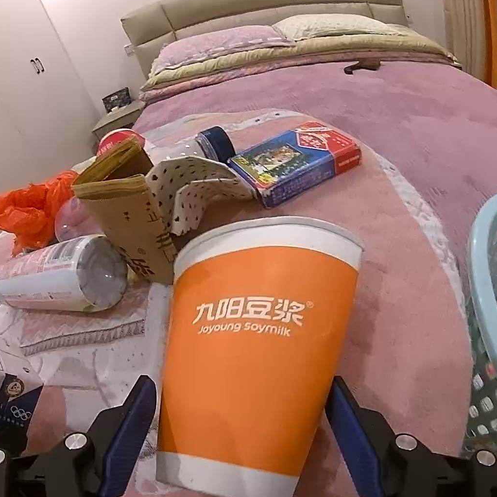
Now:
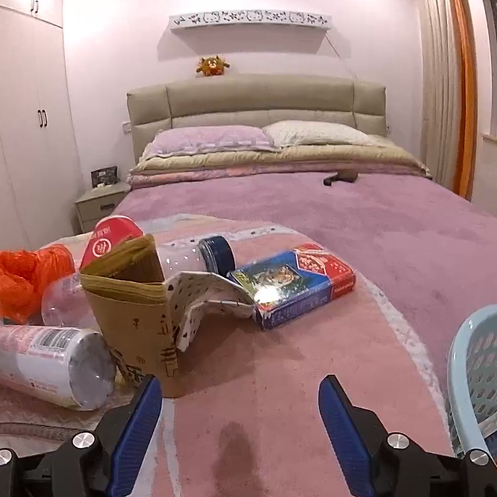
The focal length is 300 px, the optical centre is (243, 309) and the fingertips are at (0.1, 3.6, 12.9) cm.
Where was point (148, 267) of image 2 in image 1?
[138, 166]
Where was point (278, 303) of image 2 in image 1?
[277, 180]
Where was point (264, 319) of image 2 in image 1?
[264, 197]
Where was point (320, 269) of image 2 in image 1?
[322, 145]
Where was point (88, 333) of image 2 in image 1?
[92, 237]
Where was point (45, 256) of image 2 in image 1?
[53, 183]
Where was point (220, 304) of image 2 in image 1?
[211, 186]
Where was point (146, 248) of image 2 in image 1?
[131, 148]
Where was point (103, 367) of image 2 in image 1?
[114, 266]
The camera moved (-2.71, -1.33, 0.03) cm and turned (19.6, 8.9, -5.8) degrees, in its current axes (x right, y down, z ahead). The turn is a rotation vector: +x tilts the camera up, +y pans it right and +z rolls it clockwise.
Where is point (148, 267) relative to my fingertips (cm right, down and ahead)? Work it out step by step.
Match in image 1: (138, 166)
Lens distortion: too large to triangulate
Depth ≈ 16.0 cm
Right of the camera ≈ -5.3 cm
Down from the camera ≈ -2.3 cm
Offset = (right, down, depth) − fingertips = (-5.3, -2.3, 16.0) − (0.1, 3.6, 12.9) = (-5.4, -5.9, 3.1) cm
Is that point where the fingertips would close? no
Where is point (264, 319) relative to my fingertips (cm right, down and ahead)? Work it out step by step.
Match in image 1: (264, 197)
Lens distortion: small
Without the rotation = (264, 197) rotated by (-19.6, -8.9, 5.8) degrees = (223, 305)
Parallax in x = 223 − 264 = -41 px
Pixels from centre = 223 − 243 = -20 px
Depth = (focal length × move right − pixels from centre × move ahead) / parallax = (300 × (-2.71) − (-20) × 0.03) / (-41) = (-813 − (-0.6)) / (-41) = -812.4 / (-41) = 19.8 cm
Right of the camera = (x − centre x) × depth / focal length = (264 − 243) × 19.8 / 300 = 1.4 cm
Down from the camera = (y − centre y) × depth / focal length = (319 − 309) × 19.8 / 300 = 0.7 cm
Offset = (right, down, depth) − fingertips = (1.4, 0.7, 19.8) − (0.1, 3.6, 12.9) = (1.3, -2.9, 6.9) cm
Is that point where the fingertips would close? no
